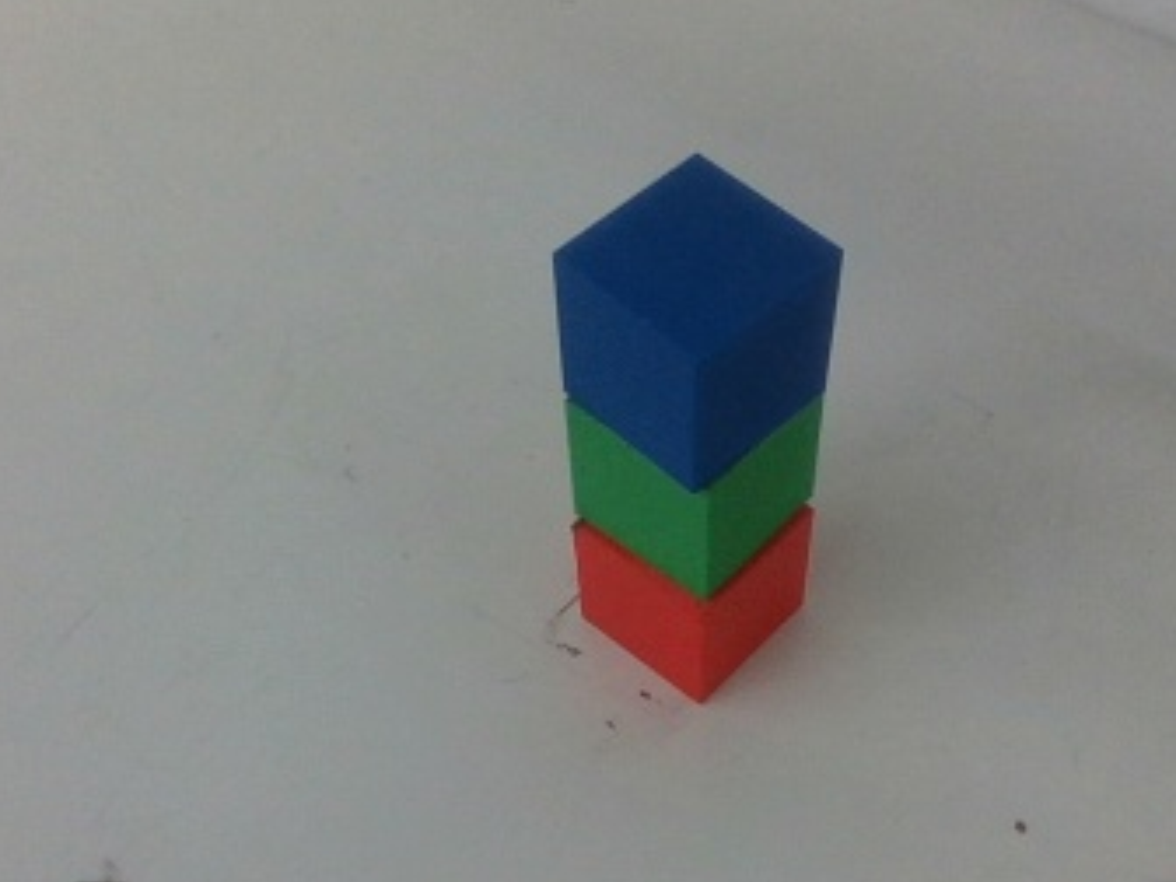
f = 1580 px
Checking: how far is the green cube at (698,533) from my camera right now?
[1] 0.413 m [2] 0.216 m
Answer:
1
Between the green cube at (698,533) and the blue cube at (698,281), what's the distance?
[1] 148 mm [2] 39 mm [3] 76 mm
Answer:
3
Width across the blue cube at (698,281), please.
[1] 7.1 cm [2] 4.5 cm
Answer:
1
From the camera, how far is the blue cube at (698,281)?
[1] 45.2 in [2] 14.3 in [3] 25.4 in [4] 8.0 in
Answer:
2
